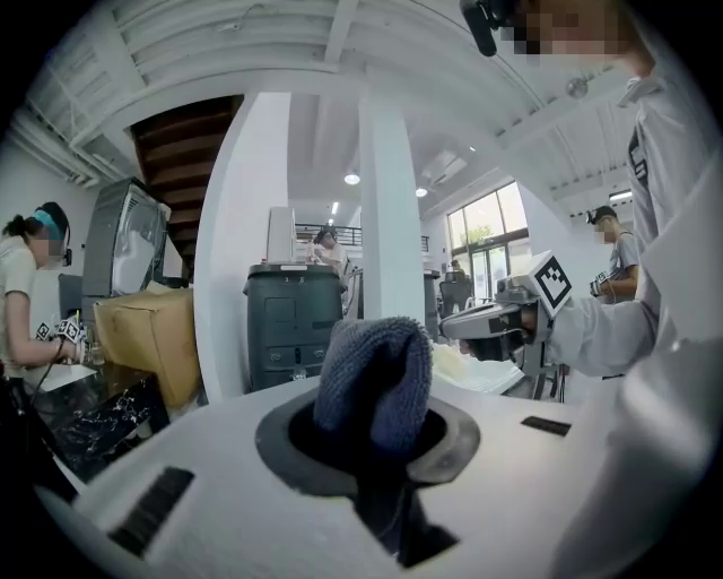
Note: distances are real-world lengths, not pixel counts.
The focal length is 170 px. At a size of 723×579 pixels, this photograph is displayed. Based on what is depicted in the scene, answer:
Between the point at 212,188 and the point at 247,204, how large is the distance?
1.395ft

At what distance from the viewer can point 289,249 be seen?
1.825 meters

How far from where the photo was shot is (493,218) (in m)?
4.554

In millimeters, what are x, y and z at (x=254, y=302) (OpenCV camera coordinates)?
(-541, 76, 792)

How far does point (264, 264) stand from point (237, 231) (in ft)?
1.473

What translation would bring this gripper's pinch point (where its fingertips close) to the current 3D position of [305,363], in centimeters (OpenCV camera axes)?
(-29.9, 35.0, 73.0)

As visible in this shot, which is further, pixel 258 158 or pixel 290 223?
pixel 290 223

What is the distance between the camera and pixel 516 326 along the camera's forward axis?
0.162 m

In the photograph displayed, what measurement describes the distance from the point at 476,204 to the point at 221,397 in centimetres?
753.3

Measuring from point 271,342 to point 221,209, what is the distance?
2.441ft

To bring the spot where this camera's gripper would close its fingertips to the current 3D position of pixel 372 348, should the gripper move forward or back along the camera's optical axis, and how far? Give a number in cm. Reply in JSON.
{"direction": "back", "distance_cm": 4.6}

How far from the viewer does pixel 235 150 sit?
0.701m

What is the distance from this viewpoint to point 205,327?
62.8 centimetres

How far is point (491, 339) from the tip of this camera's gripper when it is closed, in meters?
0.194

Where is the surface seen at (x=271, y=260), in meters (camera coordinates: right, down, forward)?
(-0.981, -0.300, 1.753)

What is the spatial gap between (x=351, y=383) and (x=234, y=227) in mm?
1192

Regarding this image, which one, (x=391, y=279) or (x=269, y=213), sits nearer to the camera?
(x=391, y=279)

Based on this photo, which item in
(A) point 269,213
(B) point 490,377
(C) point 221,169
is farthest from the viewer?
(A) point 269,213

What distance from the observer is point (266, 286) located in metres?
0.806

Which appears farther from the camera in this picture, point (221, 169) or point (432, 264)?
point (432, 264)

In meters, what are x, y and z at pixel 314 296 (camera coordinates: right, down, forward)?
(-0.242, 0.048, 0.884)

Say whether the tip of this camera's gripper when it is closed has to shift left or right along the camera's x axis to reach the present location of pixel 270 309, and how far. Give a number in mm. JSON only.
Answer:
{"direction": "left", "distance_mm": 463}

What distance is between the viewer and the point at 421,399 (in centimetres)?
6.0

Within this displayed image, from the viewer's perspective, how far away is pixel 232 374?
0.767 m

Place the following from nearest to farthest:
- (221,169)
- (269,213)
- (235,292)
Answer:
1. (221,169)
2. (235,292)
3. (269,213)

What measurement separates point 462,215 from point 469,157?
247.9 centimetres

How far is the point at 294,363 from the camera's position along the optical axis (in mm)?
820
